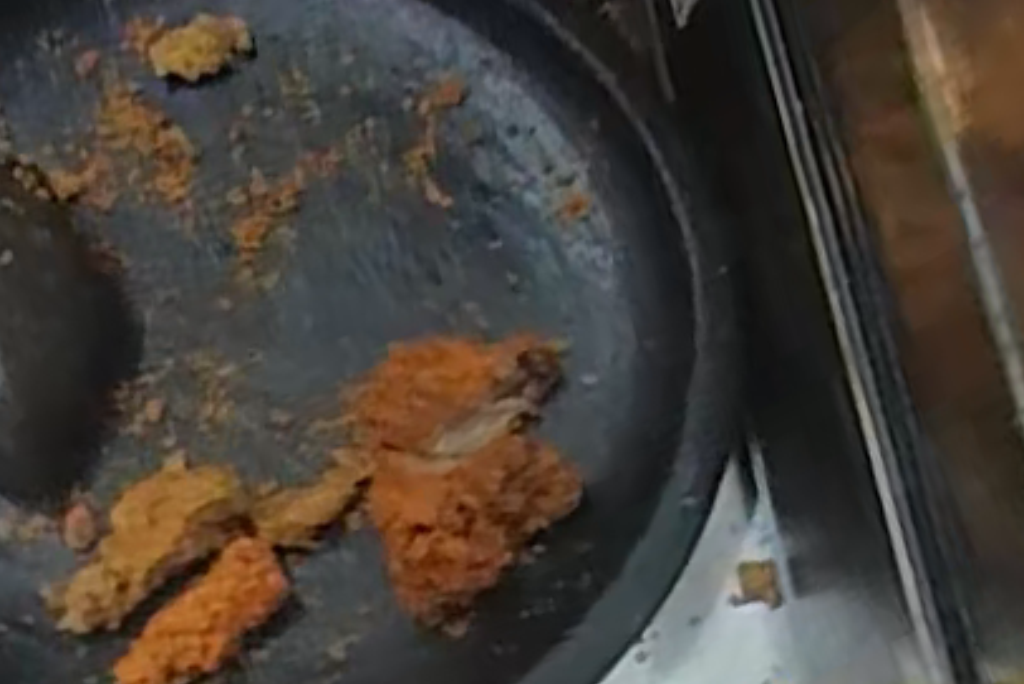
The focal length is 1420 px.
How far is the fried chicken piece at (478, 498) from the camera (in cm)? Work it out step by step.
Opposite edges: (448, 335), (448, 623)
Physical span ~ 9.8 cm
Span in pixels = 623 - 335 = 288 px
Depth = focal length * physical span / span in pixels = 1420 * 9.8 / 288 = 48.3 cm
